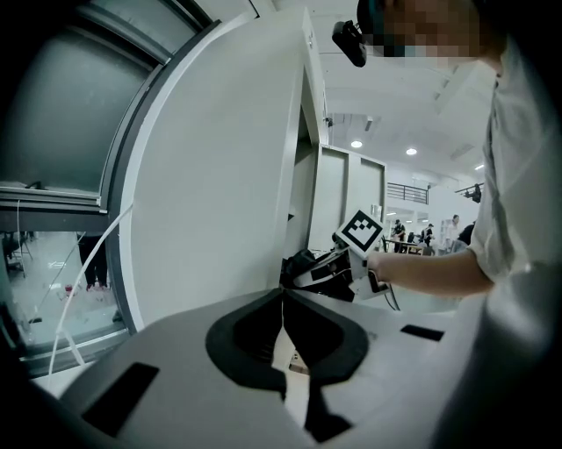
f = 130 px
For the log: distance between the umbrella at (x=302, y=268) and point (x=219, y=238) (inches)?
7.5 inches
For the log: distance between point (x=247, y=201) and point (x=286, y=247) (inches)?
12.5 inches
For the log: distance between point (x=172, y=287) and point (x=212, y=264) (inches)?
2.6 inches
